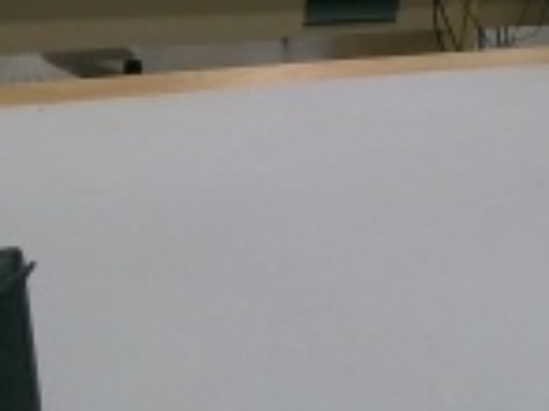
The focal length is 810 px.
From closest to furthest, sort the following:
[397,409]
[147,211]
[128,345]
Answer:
1. [397,409]
2. [128,345]
3. [147,211]

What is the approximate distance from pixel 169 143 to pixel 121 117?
44 mm

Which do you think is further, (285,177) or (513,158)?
(513,158)

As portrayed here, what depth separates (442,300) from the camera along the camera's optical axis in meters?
0.285

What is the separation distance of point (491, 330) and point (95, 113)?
0.812ft

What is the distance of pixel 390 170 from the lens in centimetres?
38.5

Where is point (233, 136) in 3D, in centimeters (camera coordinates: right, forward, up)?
(-2.0, 41.3, 3.5)

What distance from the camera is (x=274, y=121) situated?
1.420 feet

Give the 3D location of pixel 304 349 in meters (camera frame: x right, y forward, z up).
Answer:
(0.010, 0.257, -0.046)

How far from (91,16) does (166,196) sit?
1.223 metres

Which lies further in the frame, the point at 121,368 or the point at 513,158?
the point at 513,158

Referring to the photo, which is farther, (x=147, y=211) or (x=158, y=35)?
(x=158, y=35)

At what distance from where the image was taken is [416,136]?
425 mm

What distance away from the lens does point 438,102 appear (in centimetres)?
47.4

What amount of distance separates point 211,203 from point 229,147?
0.062 metres

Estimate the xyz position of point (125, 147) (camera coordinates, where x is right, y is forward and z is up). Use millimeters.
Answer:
(-71, 393, 27)

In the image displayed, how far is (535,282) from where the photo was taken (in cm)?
30.0

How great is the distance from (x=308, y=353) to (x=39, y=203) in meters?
0.143

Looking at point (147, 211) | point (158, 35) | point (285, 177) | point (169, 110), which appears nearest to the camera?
point (147, 211)

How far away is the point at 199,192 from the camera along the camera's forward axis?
0.354 metres

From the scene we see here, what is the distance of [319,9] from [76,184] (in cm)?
134.7

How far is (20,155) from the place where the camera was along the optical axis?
381 mm

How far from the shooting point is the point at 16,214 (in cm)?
33.0
